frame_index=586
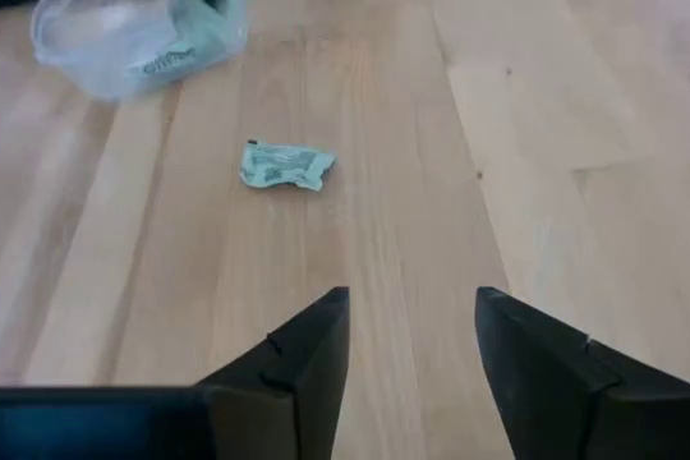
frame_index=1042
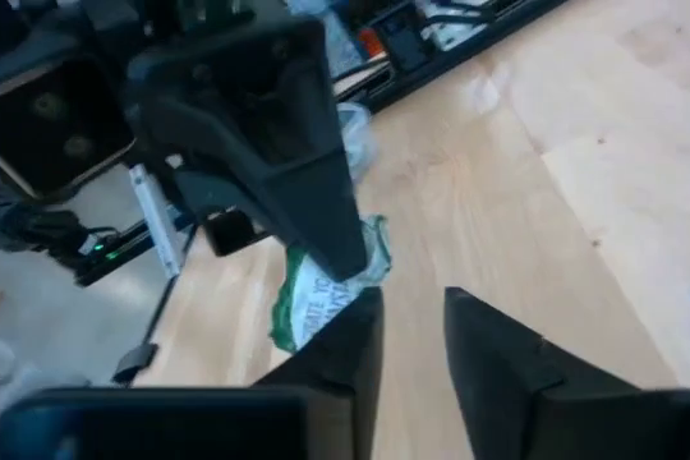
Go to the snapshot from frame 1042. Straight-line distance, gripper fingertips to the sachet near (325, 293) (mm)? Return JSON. {"value_mm": 26}
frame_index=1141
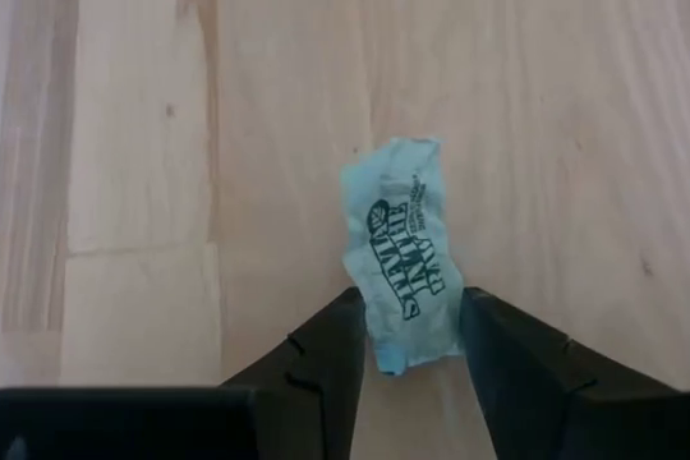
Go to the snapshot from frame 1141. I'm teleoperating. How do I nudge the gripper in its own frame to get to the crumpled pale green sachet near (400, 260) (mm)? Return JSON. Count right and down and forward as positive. {"right_mm": -3, "down_mm": -12, "forward_mm": 0}
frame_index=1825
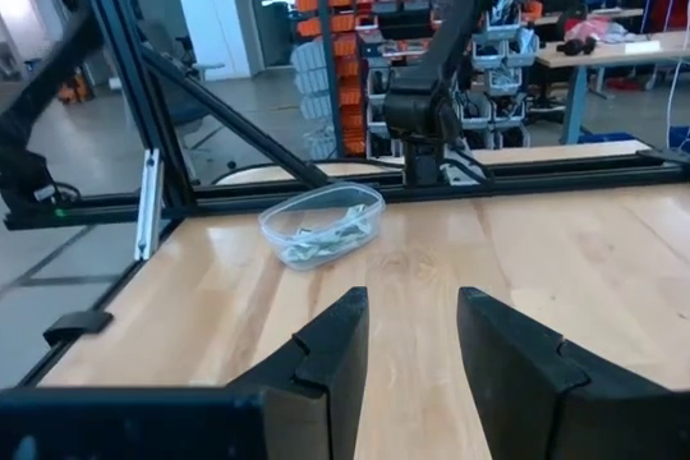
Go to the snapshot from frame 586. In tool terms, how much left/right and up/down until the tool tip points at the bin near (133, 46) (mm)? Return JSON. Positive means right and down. {"right_mm": -189, "down_mm": -78}
